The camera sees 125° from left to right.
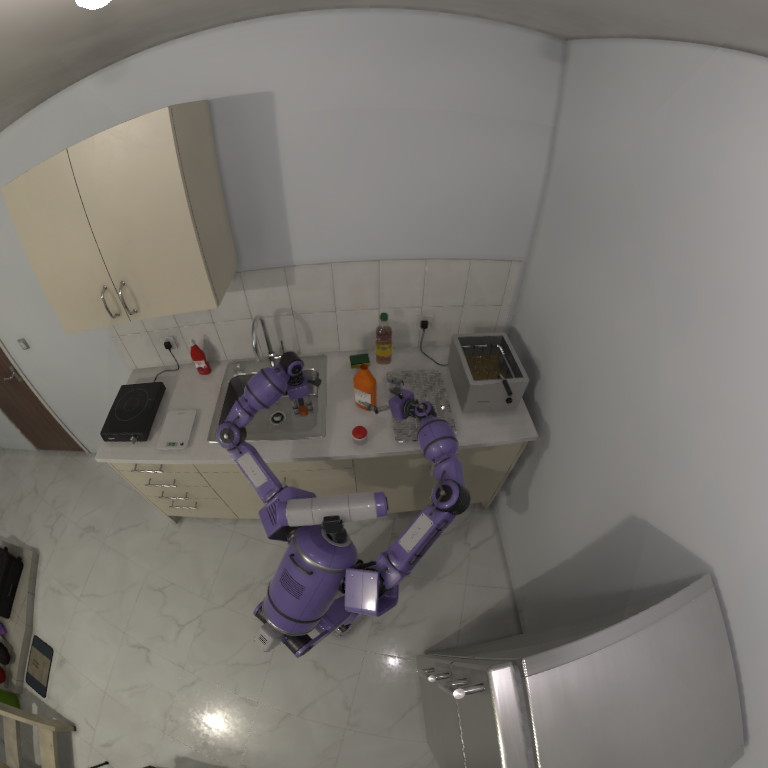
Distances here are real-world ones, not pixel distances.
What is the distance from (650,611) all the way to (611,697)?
0.654 ft

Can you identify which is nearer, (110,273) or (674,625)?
(674,625)

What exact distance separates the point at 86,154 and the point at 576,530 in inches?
85.85

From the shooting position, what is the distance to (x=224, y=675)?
1350 millimetres

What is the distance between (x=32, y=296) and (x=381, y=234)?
1951 millimetres

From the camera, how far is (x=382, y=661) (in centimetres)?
148.7

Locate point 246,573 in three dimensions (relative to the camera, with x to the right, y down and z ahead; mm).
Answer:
(-832, 1147, 1805)

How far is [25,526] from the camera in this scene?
1708 mm

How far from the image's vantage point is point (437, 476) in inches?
40.95

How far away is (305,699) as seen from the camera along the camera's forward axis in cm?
131.0

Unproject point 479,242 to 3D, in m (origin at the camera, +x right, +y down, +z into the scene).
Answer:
(0.414, -0.613, 1.402)

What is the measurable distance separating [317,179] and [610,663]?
5.348ft

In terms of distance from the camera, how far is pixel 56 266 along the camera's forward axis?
2.833 ft

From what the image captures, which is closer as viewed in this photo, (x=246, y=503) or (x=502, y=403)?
(x=502, y=403)

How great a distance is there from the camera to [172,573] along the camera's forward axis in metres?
1.739

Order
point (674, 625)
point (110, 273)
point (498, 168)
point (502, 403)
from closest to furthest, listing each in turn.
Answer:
point (674, 625)
point (110, 273)
point (498, 168)
point (502, 403)

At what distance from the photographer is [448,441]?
3.542ft

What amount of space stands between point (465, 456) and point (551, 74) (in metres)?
1.668

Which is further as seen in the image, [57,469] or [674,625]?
[57,469]

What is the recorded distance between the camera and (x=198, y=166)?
2.883 feet

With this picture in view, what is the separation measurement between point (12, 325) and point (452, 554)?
10.280ft

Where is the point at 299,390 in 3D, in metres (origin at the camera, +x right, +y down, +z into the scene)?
(-0.304, 0.023, 1.239)

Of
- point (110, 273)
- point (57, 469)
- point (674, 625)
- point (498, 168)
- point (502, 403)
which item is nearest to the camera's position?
point (674, 625)
